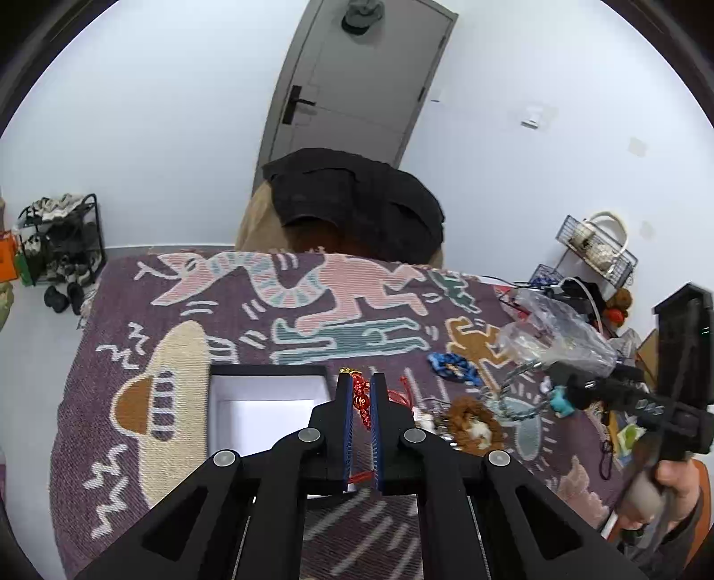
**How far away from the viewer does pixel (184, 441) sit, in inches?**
About 7.4 inches

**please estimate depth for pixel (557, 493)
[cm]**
About 23.3 centimeters

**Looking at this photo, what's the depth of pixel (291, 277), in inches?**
About 16.1 inches

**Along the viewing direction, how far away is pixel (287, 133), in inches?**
About 49.4 inches

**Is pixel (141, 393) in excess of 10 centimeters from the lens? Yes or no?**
Yes

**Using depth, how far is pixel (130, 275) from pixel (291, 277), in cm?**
About 25.3 centimeters

